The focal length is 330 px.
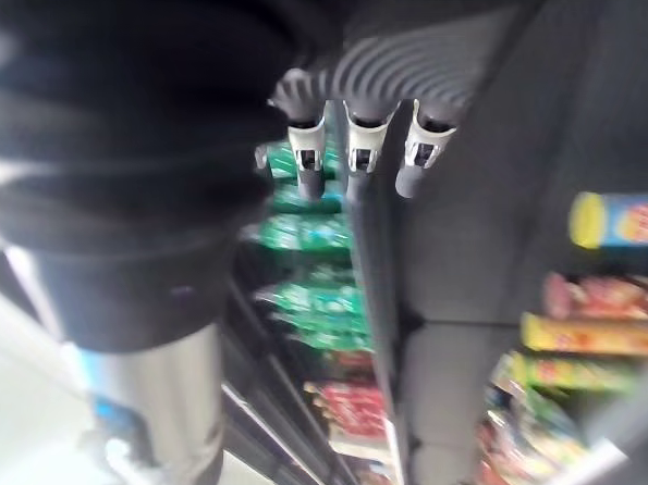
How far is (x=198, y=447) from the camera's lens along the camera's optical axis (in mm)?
85

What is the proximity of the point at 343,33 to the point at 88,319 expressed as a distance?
0.247 ft

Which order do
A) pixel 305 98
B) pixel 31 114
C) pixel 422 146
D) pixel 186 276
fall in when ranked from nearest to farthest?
pixel 31 114 → pixel 186 276 → pixel 305 98 → pixel 422 146

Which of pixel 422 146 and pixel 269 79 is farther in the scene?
pixel 422 146

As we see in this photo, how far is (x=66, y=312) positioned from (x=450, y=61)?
95mm

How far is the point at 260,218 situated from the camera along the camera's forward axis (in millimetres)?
73

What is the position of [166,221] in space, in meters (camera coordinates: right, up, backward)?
(-0.027, 0.004, -0.056)

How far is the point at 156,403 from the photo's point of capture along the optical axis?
0.247 ft

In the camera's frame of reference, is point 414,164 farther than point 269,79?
Yes

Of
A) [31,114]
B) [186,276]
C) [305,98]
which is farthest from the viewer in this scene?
[305,98]

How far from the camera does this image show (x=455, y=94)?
87 mm

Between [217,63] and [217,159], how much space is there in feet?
0.05

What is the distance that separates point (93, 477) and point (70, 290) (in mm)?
55

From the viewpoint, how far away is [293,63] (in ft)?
0.20

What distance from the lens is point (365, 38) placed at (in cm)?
6.8

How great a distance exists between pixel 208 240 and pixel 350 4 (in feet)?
0.16

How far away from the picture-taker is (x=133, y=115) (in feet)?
0.16

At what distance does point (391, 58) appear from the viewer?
75 millimetres

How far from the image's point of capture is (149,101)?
0.159 ft

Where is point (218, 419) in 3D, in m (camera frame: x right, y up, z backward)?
(-0.030, -0.050, -0.090)

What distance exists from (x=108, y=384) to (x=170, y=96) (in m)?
0.06

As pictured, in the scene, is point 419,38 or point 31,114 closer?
point 31,114

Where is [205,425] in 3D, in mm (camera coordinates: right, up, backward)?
(-32, -49, -85)
